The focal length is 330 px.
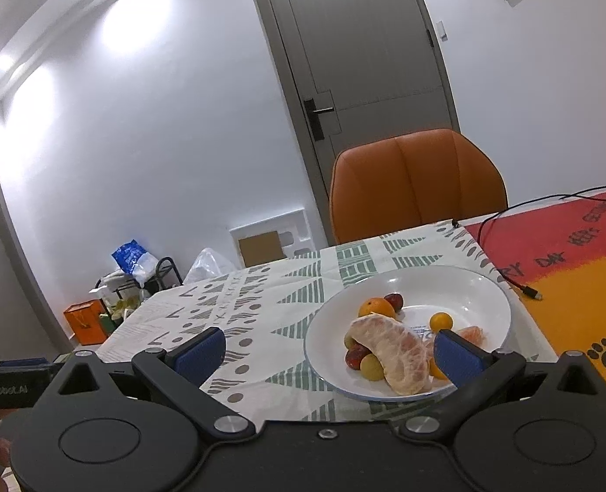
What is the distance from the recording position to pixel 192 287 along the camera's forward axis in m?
0.672

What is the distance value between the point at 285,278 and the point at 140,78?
6.050 feet

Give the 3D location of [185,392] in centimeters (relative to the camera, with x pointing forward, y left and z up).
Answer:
(6.7, 2.8, -3.4)

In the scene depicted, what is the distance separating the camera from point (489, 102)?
1.161m

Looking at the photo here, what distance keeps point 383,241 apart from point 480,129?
118.4cm

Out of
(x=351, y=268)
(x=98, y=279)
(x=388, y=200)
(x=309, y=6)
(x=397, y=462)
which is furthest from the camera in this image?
(x=98, y=279)

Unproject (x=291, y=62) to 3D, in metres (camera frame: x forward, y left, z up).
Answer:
(1.582, 0.078, 1.000)

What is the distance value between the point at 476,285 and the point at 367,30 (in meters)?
1.691

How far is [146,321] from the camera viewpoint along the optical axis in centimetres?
58.5

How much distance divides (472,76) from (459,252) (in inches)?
48.68

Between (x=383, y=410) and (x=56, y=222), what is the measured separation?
108.49 inches

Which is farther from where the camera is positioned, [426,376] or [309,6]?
[309,6]

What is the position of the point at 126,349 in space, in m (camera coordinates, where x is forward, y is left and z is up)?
(0.491, 0.311, -0.177)

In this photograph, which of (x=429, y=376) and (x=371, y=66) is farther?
(x=371, y=66)

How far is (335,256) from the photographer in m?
0.590

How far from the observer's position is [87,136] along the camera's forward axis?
1.805m

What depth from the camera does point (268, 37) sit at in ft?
5.041

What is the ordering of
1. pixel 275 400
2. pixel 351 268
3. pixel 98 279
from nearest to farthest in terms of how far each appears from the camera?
pixel 275 400 < pixel 351 268 < pixel 98 279

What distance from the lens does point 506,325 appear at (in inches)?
9.45

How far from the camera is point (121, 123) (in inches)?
69.50

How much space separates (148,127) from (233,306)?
1720mm

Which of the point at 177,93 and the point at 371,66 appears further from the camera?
the point at 177,93

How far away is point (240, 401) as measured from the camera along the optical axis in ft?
1.033
